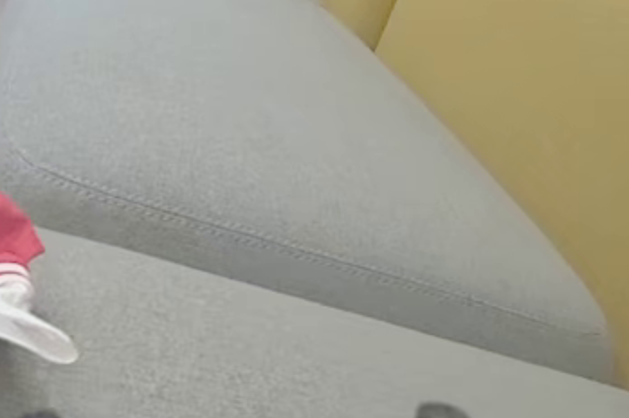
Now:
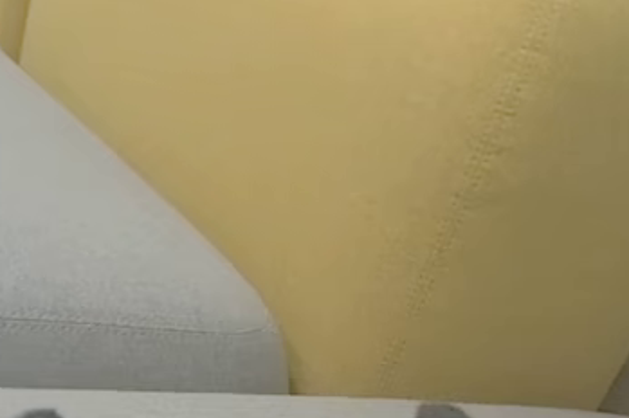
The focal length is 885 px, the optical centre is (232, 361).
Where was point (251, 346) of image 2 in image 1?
[586, 348]
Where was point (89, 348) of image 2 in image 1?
[445, 315]
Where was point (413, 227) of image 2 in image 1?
out of view
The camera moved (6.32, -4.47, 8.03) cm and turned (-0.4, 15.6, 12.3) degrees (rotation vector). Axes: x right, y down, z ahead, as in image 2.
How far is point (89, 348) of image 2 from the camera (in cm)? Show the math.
In image 1: (445, 315)
Lens distortion: small
Without the rotation = (445, 315) rotated by (0.4, -15.6, -12.3) degrees = (187, 292)
Disparity in x = 187 − 89 = 98 px
Pixels from centre = 187 − 232 = -45 px
Depth = (focal length × move right − pixels from centre × move ahead) ÷ disparity = (885 × 6.32 − (-45) × 8.03) ÷ 98 = (5593.2 − (-361.35)) ÷ 98 = 5954.55 ÷ 98 = 60.8 cm
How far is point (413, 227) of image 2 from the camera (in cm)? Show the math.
In image 1: out of view, so can't triangulate
Depth ≈ 67.4 cm
